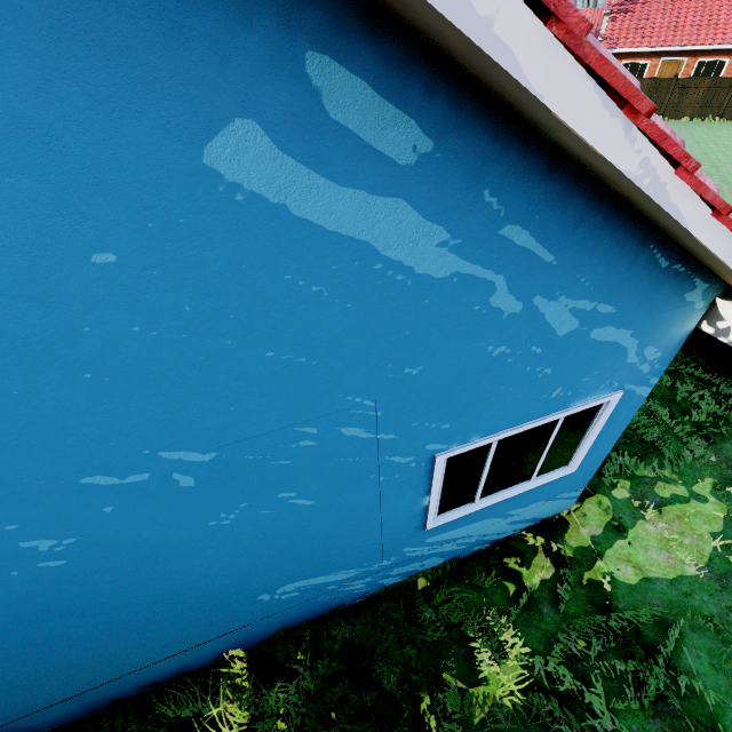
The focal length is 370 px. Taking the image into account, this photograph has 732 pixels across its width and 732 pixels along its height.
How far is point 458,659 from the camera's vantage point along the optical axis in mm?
4426

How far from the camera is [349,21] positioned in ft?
3.83

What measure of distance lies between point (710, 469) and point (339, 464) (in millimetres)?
6608

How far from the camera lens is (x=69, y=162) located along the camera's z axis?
115cm

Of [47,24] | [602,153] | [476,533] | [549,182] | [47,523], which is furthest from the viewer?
[476,533]

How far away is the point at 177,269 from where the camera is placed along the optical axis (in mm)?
1461

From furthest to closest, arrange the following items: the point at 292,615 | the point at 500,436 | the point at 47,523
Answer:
the point at 292,615 > the point at 500,436 > the point at 47,523

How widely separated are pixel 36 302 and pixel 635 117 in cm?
236

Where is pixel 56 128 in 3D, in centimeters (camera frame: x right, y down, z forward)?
(-93, -71, 109)

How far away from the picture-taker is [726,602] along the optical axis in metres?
4.64

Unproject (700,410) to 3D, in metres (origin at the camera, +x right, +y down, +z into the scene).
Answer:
(6.15, 0.81, 6.73)

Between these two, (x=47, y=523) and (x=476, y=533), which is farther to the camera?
(x=476, y=533)

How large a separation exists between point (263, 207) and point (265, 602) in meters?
3.96

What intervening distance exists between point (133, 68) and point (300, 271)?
0.82m

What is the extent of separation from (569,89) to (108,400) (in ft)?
7.38

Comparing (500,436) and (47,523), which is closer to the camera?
(47,523)

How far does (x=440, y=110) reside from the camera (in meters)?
1.42

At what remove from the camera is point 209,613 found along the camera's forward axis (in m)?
3.54

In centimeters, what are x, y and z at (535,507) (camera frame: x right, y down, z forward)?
(227, 189, 489)

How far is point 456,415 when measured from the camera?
2828mm

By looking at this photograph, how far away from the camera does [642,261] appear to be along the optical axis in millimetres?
2416

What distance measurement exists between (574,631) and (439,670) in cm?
170

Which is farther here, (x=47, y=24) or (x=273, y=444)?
(x=273, y=444)
